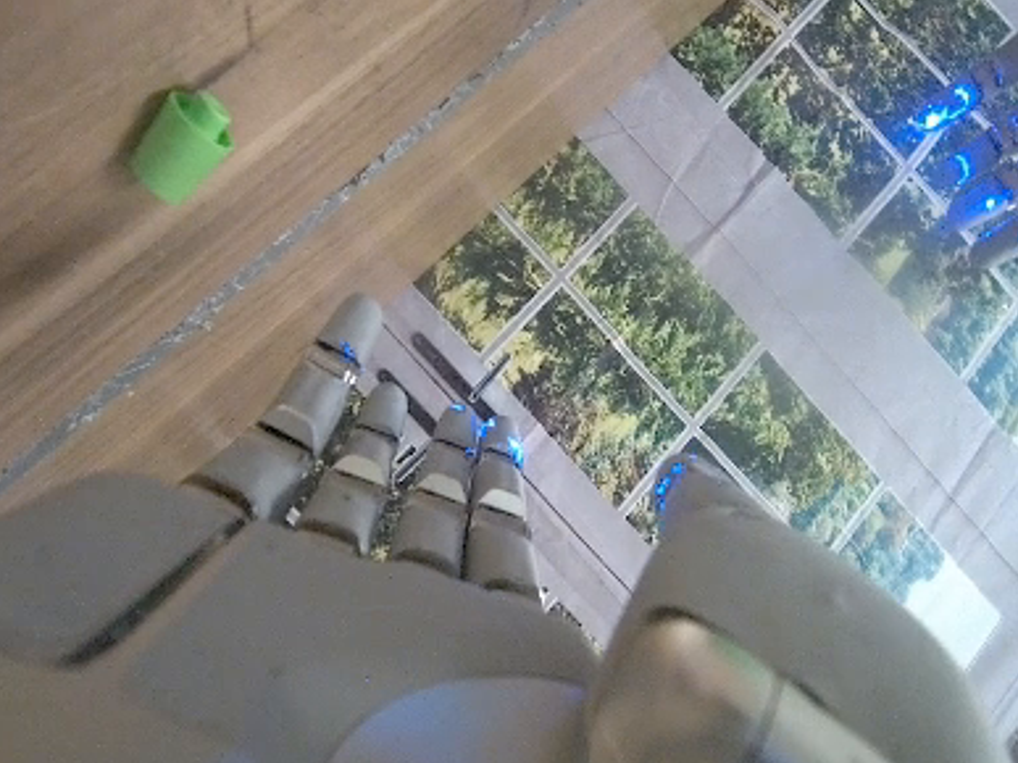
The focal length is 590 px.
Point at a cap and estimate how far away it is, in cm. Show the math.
Pixel: (185, 143)
Edge pixels: (142, 182), (216, 100)
Apparent size = √((216 - 142)² + (182 - 100)²) = 110 px
Actual size ≈ 3.0 cm
Distance = focal length × actual size / apparent size = 590 × 3.0 / 110 = 16.1 cm
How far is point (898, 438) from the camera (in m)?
0.64
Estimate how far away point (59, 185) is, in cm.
15.4
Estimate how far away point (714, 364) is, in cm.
61.1
